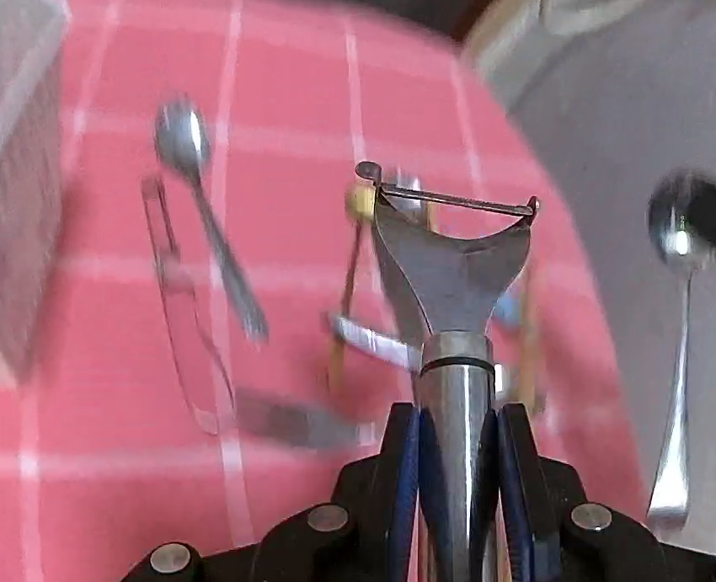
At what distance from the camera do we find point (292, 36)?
0.395 metres

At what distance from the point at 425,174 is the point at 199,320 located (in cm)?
21.0

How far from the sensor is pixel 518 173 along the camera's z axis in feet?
1.427

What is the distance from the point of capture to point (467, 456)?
0.363 ft

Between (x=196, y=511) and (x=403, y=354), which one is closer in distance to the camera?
(x=196, y=511)

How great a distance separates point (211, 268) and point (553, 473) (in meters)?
0.244

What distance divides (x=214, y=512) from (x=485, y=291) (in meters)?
0.168

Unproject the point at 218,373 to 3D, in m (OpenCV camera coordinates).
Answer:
(-0.075, 0.043, 0.266)

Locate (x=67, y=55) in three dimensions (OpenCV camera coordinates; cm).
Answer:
(-22.5, -16.9, 31.4)

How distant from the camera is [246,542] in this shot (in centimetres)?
22.1

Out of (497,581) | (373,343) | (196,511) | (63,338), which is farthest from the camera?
(373,343)

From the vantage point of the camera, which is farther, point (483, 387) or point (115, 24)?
point (115, 24)

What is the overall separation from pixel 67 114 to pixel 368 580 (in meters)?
0.347

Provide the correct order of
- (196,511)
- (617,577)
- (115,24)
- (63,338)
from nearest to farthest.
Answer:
(617,577)
(196,511)
(63,338)
(115,24)

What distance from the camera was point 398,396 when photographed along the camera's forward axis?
292 millimetres

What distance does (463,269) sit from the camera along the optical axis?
149 millimetres

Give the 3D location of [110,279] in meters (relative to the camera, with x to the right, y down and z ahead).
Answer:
(-0.140, -0.006, 0.268)

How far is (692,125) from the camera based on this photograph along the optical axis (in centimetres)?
64.4

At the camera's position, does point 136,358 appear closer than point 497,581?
No

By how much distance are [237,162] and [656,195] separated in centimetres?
25.7

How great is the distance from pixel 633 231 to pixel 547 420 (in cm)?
58.1

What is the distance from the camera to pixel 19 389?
218 mm

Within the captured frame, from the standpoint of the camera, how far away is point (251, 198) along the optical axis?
0.329 m
